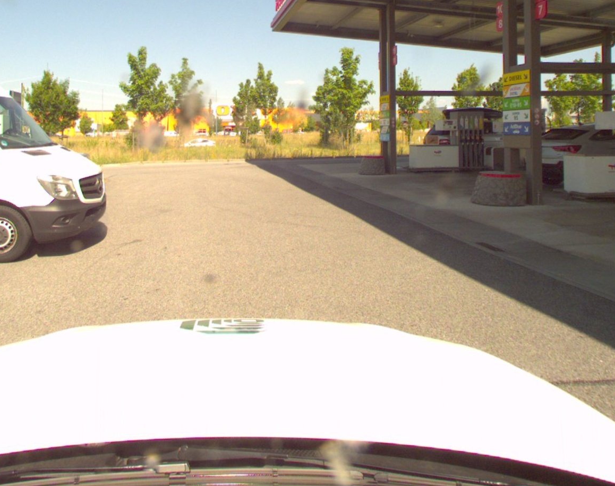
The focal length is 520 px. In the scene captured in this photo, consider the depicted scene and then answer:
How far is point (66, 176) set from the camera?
6082 millimetres

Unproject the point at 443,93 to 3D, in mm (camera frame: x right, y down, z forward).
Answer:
(4390, -4844, 17360)

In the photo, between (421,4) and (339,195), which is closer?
(339,195)

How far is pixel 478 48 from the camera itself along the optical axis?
23.2m

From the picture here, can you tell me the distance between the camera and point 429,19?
65.6 ft

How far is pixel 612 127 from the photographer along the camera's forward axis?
11.3 metres

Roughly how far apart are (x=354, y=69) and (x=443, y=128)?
14820 mm

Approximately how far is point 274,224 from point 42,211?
3676 millimetres

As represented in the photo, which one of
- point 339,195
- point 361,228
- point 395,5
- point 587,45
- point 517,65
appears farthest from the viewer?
point 587,45

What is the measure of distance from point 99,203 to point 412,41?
19.3 m

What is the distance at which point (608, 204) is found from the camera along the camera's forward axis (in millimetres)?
10796

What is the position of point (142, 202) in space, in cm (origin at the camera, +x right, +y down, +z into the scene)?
(-362, -82, 1092)

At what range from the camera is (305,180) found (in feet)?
51.2

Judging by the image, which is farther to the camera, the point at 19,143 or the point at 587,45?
the point at 587,45

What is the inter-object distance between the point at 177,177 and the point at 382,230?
10.3 meters

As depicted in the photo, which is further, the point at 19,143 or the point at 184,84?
the point at 184,84

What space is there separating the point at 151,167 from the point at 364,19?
442 inches

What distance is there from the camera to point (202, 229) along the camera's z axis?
8.10 m

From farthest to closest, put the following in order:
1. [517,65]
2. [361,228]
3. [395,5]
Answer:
1. [395,5]
2. [517,65]
3. [361,228]

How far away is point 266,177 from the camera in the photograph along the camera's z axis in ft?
54.0

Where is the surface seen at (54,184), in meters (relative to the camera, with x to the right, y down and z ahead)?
(-3.10, -0.65, 5.93)

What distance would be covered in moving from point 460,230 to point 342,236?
6.13 feet

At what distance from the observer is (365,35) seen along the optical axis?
21959 mm
